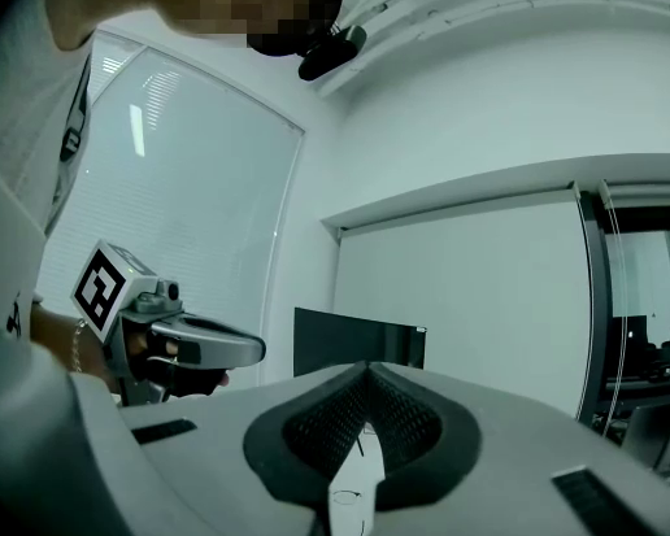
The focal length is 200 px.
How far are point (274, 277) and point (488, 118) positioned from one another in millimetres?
1321

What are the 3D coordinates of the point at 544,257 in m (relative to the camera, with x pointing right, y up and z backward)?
(0.775, 0.031, -0.483)

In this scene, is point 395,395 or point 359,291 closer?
point 395,395

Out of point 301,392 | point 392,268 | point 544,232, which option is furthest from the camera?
point 392,268

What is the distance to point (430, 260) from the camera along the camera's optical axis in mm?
827

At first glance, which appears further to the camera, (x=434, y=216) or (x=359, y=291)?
(x=359, y=291)

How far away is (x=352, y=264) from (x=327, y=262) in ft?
0.609

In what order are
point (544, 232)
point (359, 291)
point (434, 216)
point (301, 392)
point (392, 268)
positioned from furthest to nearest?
point (359, 291)
point (392, 268)
point (434, 216)
point (544, 232)
point (301, 392)

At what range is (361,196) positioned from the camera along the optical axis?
1022mm

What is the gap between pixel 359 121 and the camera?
121.1 centimetres

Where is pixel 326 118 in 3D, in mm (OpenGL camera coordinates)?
(-100, 1135, -1281)

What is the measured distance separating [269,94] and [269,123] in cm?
25.4

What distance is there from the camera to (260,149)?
1019mm

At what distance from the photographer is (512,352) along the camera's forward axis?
20.64 inches

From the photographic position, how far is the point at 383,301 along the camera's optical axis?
3.187 ft

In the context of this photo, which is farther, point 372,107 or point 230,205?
point 372,107

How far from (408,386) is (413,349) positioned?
0.532 metres

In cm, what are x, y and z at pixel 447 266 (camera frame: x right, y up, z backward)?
(48.9, 0.3, -76.7)

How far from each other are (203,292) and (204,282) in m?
0.049

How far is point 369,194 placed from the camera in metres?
0.989

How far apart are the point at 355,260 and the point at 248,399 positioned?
1106 millimetres

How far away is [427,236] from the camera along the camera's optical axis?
0.854 metres

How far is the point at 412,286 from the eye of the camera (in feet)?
2.865
